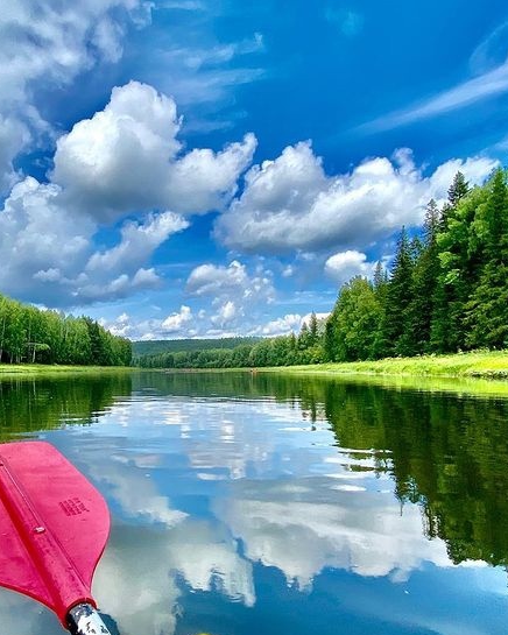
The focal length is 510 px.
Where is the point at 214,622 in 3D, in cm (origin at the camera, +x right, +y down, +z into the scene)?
(-33, 252, 405)

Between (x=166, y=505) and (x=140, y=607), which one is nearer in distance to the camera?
(x=140, y=607)

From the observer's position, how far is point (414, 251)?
256 feet

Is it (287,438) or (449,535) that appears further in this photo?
(287,438)

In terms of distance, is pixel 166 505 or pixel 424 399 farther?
pixel 424 399

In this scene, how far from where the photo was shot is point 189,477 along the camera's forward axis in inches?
347

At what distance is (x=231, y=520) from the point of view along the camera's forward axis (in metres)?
6.60

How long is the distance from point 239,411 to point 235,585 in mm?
16672

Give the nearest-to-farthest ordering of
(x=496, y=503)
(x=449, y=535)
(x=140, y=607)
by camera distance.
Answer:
(x=140, y=607) → (x=449, y=535) → (x=496, y=503)

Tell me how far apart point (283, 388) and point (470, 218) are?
35.2m

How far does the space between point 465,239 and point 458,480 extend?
2251 inches

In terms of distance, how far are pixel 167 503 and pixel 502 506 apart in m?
4.60

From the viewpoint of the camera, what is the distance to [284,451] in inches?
464

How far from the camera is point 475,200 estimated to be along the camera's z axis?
61881mm

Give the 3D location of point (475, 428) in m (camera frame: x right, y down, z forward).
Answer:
(5.77, 3.01, 14.32)

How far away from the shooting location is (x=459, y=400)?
22.5 m

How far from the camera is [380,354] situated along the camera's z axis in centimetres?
7878

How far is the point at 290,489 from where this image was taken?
826 centimetres

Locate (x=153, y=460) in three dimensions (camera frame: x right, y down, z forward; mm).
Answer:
(-2113, 3003, 10220)

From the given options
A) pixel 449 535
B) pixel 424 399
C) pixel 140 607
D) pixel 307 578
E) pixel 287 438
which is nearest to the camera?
pixel 140 607

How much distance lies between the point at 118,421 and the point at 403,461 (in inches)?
410

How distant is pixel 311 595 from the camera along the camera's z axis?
15.3 feet

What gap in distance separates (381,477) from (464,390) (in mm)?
20344
